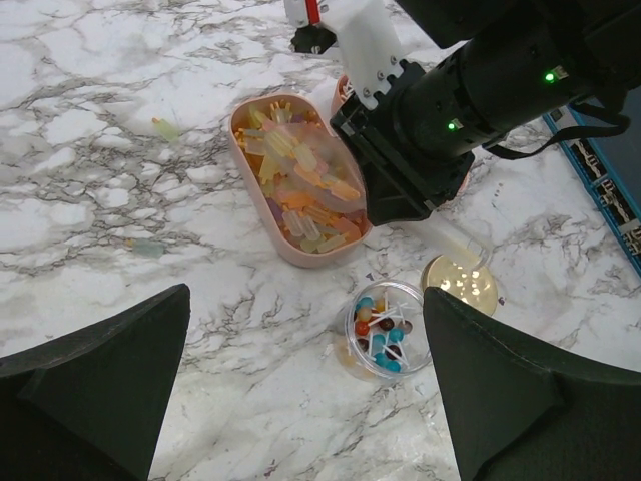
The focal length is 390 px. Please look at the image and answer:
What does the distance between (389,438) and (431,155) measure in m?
0.25

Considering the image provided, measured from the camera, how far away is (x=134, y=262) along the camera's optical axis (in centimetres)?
36.9

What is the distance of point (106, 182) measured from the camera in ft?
1.29

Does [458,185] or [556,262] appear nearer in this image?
[458,185]

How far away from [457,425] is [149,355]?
0.302ft

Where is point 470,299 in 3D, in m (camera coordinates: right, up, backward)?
(0.154, -0.056, -0.412)

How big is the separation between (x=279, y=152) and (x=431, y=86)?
0.20m

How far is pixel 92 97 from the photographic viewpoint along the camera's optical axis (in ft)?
1.40

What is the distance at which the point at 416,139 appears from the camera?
9.86 inches

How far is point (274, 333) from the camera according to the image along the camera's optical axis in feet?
1.22

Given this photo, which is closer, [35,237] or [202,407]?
[202,407]

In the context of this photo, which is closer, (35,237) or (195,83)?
(35,237)

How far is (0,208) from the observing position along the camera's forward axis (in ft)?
1.19

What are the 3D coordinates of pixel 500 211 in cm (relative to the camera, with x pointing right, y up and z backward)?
(21.8, 4.1, -48.3)

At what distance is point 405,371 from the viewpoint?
0.37 m

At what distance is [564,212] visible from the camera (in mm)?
504

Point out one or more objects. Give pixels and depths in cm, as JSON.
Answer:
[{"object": "small jar", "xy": [386, 331], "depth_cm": 38.3}]

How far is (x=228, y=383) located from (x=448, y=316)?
274 millimetres
